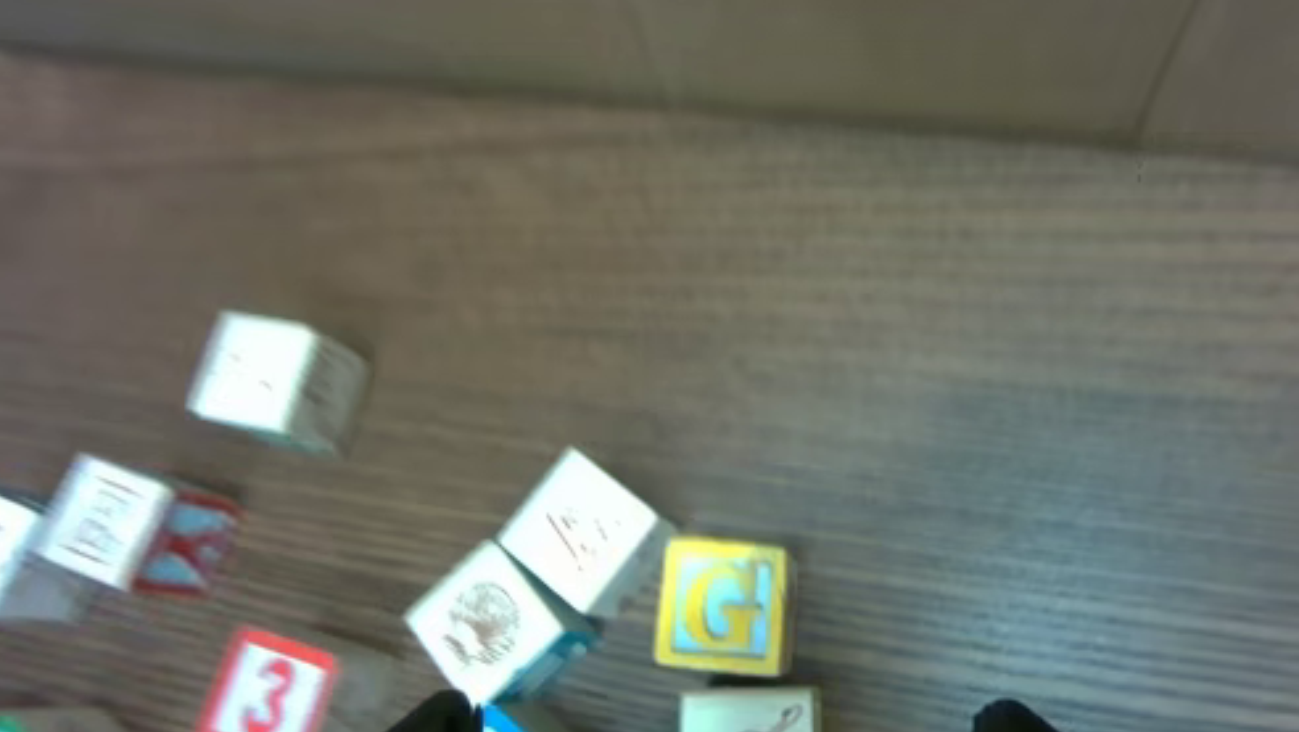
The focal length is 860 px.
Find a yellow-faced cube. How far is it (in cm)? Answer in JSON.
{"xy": [730, 606], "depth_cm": 20.2}
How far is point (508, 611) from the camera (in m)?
0.21
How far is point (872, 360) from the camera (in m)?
0.25
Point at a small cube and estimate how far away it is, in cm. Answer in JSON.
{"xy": [582, 535], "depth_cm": 21.3}
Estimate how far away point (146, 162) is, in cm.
31.1
